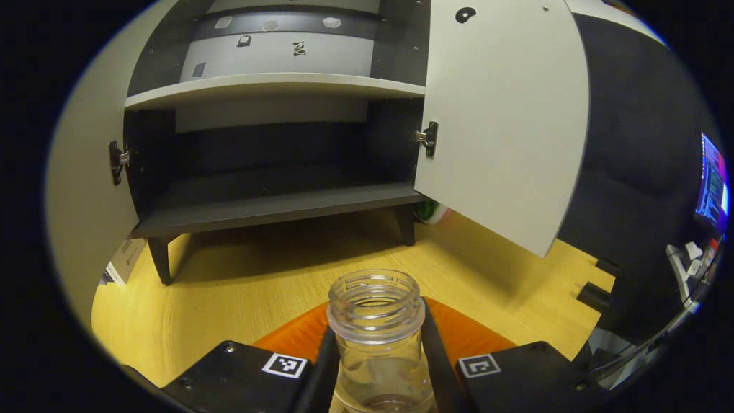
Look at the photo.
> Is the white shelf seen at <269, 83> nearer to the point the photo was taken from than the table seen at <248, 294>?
Yes
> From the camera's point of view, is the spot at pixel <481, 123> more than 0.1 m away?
Yes
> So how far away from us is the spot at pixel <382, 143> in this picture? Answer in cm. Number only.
46.5
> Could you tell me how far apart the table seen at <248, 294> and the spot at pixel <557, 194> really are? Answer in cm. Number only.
39.4
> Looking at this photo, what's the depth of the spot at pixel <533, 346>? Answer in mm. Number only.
57
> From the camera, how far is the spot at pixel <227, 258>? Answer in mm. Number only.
339
